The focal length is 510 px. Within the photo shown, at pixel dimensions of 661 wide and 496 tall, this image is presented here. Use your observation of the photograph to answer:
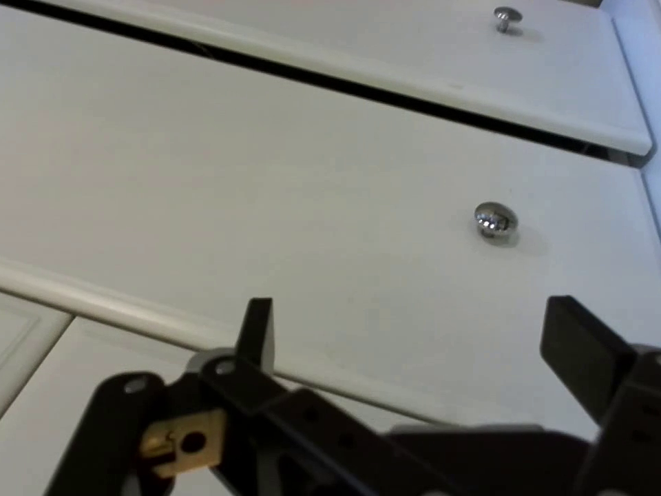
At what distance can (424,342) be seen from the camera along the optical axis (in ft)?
0.99

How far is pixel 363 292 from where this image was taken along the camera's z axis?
0.32 m

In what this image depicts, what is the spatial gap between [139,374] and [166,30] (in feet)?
1.48

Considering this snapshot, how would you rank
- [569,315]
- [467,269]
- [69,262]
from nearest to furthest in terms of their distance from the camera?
[569,315] → [69,262] → [467,269]

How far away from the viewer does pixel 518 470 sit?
0.282ft

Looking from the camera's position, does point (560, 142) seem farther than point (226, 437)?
Yes

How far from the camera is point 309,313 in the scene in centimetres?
30.3

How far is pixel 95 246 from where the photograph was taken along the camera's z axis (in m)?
0.31

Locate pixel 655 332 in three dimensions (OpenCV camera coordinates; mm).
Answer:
(211, 55, 336)

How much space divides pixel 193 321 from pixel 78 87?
25.0 cm

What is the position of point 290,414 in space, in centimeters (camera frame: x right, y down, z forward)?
(-0.7, 3.0, 9.0)

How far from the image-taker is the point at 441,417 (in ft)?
0.90

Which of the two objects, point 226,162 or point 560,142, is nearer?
point 226,162

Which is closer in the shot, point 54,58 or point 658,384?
point 658,384

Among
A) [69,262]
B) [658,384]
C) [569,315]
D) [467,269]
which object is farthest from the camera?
[467,269]

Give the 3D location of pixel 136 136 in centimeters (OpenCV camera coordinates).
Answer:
(-14.9, -8.6, 38.4)

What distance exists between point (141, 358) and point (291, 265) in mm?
106

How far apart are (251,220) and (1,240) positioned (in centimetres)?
15.4

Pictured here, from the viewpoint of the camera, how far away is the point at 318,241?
0.34 metres

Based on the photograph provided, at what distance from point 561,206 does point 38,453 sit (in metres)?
0.39

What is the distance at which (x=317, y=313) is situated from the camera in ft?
1.00

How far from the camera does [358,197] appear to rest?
37.6 cm

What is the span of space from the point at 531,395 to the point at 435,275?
9.2cm
